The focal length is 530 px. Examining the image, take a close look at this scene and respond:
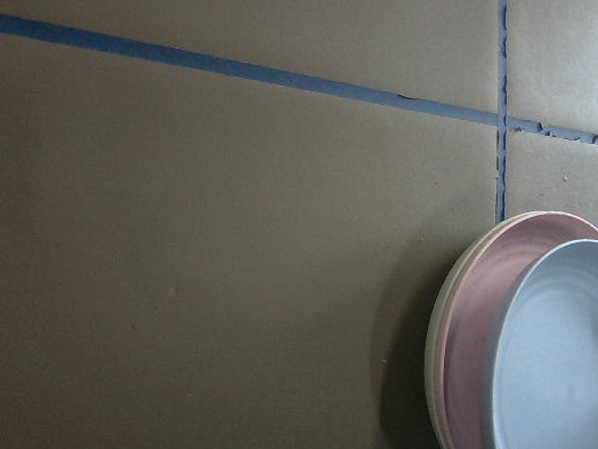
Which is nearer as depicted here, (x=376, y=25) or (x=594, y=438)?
(x=376, y=25)

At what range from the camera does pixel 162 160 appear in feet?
1.009

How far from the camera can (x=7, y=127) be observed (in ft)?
0.899

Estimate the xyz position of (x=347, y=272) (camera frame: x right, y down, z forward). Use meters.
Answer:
(0.033, 0.033, 0.361)

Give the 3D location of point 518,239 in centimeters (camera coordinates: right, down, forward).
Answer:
(16.9, 1.1, 40.2)

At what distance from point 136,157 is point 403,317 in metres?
0.211

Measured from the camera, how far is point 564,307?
413 millimetres

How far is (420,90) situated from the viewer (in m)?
0.391

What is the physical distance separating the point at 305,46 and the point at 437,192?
146 mm

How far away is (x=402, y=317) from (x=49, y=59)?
274 mm

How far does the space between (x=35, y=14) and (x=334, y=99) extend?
0.181 m

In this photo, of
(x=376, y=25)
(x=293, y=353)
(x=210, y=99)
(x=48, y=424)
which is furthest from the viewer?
(x=376, y=25)

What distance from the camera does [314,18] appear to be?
0.352m

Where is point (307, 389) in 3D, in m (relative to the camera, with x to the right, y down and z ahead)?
(0.006, 0.106, 0.346)

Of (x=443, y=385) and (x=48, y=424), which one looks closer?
(x=48, y=424)

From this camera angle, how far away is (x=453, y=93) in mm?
405

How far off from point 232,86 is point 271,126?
0.034 m

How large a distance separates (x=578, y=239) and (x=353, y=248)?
0.561 feet

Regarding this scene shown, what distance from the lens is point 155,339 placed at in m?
0.305

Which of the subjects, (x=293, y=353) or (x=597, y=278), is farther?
(x=597, y=278)

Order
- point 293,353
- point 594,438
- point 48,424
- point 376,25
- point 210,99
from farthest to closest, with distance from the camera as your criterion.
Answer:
point 594,438, point 376,25, point 293,353, point 210,99, point 48,424

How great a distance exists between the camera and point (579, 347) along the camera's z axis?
1.358 ft

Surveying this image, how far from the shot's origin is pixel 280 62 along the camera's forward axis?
1.115 ft
